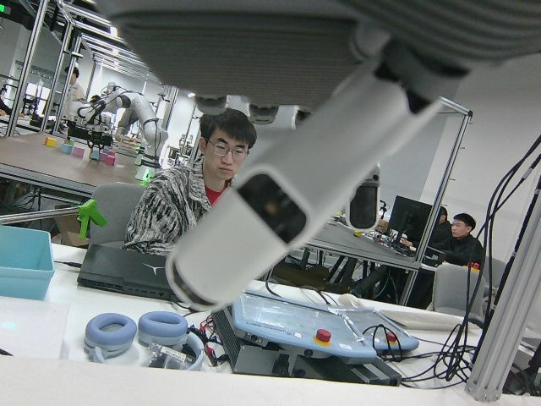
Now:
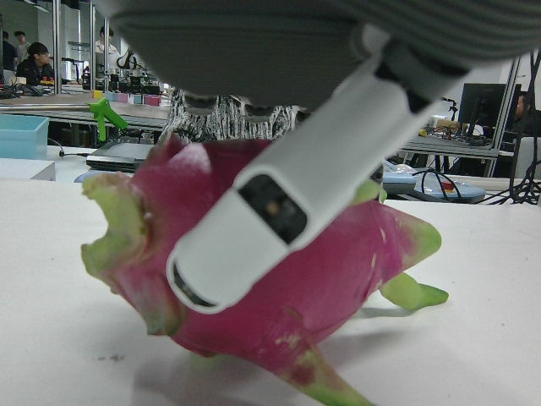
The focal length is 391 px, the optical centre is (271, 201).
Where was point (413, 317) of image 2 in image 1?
out of view
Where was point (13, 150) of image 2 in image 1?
[29, 287]
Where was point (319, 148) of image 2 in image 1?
moved
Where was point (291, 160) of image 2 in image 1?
moved
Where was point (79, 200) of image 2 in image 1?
[134, 401]
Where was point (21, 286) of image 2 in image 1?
out of view
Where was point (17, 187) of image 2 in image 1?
[75, 377]
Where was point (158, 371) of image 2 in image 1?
out of view
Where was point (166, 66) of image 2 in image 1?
on the gripper
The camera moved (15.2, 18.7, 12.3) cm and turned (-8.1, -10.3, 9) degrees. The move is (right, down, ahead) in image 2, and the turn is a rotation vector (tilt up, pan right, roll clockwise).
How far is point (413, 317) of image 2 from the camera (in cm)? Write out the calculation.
Same point in image 1: out of view, so can't triangulate
Depth by eye ≈ 24.9 cm
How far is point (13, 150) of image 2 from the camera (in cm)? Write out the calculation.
Same point in image 1: (29, 287)
Lens distortion: small
With the camera's turn undone = (29, 287) rotated by (8.1, 10.3, -9) degrees = (132, 253)
Parallax in x = 132 - 13 = 119 px
Pixels from centre = 132 - 271 = -139 px
Depth = (focal length × move right - pixels from centre × move ahead) / parallax = (391 × 15.2 - (-139) × 12.3) / 119 = (5943.2 - (-1709.7)) / 119 = 7652.9 / 119 = 64.3 cm
